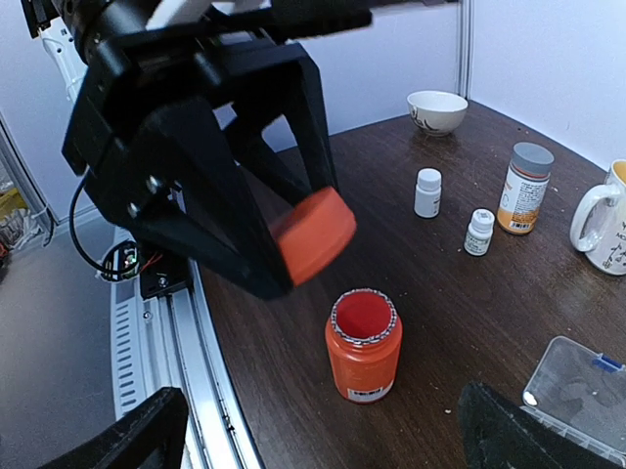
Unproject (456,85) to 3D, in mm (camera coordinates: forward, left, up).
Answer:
(774, -369, 391)

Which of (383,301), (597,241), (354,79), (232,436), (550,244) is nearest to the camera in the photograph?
(383,301)

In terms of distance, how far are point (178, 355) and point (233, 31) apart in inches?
12.09

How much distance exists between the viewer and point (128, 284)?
383mm

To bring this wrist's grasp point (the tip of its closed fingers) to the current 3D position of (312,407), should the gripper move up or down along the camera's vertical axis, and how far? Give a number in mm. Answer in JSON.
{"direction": "down", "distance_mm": 95}

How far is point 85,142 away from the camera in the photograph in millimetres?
91

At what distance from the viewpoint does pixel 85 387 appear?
273 mm

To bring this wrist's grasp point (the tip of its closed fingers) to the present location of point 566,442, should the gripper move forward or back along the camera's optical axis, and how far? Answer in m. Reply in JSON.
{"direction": "back", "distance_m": 0.042}

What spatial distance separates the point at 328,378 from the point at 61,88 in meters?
0.589

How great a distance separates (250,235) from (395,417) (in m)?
0.220

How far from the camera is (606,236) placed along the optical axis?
0.927 ft

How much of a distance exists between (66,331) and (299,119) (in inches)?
16.14

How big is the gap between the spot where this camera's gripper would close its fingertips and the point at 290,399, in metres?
0.197

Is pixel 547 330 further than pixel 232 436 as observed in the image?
Yes

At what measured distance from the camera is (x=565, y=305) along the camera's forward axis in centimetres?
28.7

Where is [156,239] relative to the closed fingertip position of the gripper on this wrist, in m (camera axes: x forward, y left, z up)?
(0.025, 0.064, 0.052)

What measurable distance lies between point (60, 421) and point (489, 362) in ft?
1.450

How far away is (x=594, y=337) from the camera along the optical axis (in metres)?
0.250

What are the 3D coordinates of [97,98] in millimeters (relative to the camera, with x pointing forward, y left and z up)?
(78, 65, 40)

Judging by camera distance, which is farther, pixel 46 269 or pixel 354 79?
pixel 354 79

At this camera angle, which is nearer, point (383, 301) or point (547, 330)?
point (383, 301)

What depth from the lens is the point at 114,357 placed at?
30.3cm

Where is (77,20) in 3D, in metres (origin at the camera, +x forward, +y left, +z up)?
(0.093, 0.100, 0.088)

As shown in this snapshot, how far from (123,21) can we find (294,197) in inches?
4.56

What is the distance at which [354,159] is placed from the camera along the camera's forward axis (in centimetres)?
55.2

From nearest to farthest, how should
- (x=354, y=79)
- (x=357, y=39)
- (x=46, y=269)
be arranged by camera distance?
(x=46, y=269) → (x=357, y=39) → (x=354, y=79)

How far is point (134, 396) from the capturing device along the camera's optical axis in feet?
0.878
